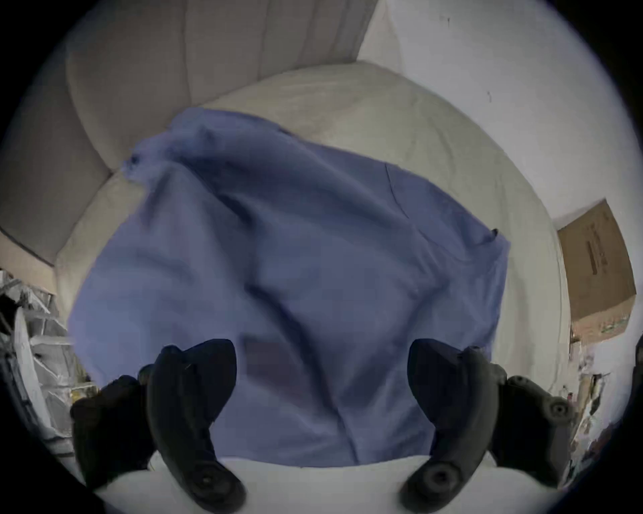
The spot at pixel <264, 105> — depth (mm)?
It's roughly 193 millimeters from the lens.
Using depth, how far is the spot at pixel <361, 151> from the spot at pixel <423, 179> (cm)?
Approximately 8 centimeters.
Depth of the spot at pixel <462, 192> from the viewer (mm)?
Maybe 200 millimeters.
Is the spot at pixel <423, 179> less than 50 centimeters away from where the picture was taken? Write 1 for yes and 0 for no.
1
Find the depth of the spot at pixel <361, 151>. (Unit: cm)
18 centimeters from the camera.
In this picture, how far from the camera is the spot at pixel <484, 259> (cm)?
17 centimeters from the camera.
